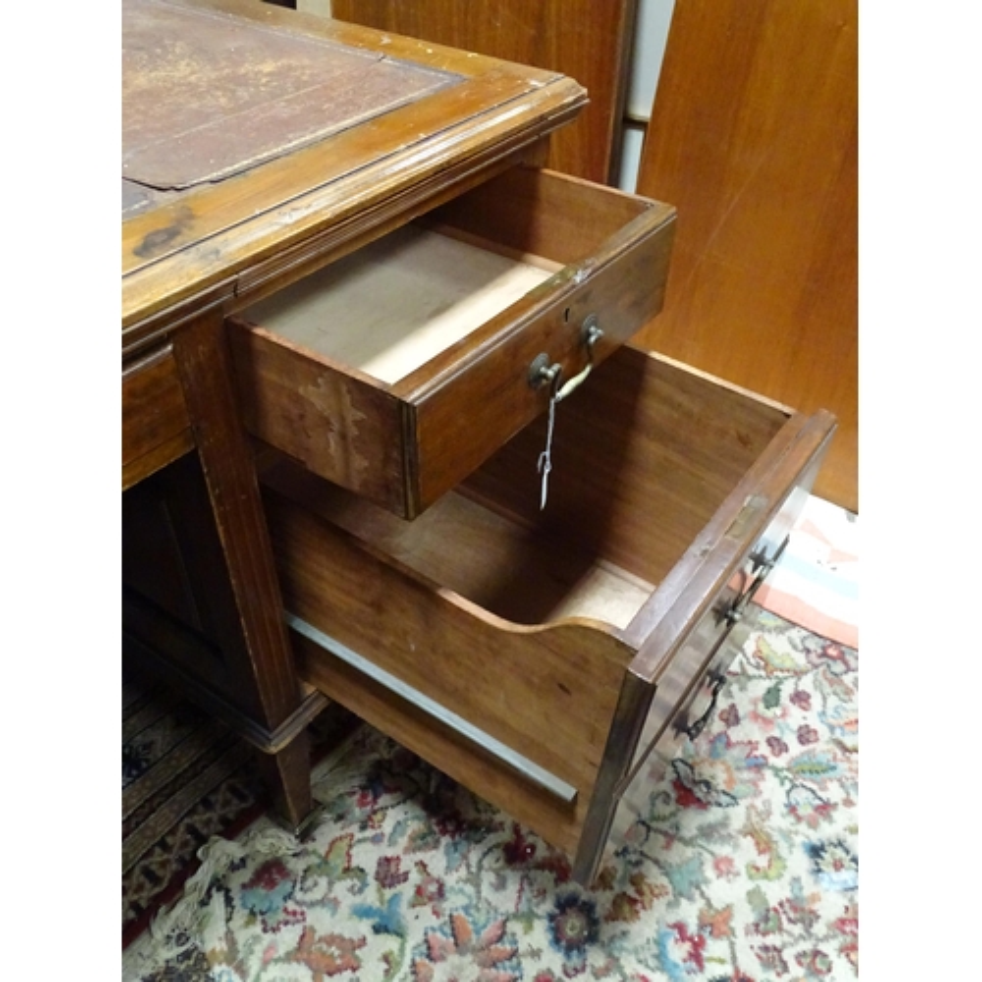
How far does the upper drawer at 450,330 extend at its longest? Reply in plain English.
It's about 0.46 m long.
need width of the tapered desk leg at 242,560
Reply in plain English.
0.04 m wide.
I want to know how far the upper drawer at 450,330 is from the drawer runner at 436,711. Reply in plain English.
They're about 0.39 m apart.
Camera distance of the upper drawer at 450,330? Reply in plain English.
It's 1.32 m away.
